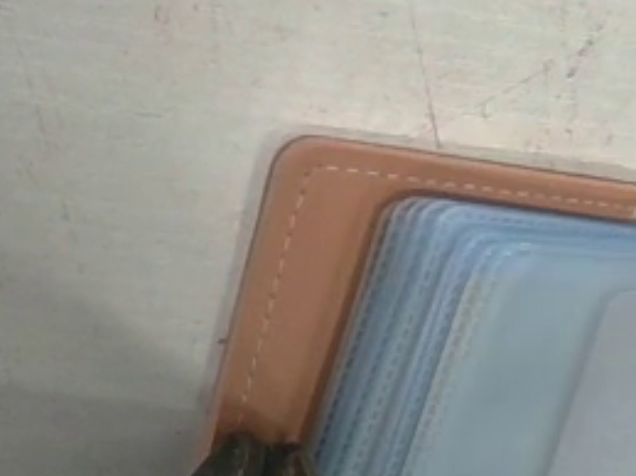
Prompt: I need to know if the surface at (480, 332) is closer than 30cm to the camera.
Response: yes

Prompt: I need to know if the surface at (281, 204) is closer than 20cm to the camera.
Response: yes

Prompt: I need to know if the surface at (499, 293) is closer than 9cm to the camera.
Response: no

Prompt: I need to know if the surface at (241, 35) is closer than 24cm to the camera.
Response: yes

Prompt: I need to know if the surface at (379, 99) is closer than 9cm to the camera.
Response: no

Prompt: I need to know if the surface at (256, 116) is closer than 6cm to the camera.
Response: no

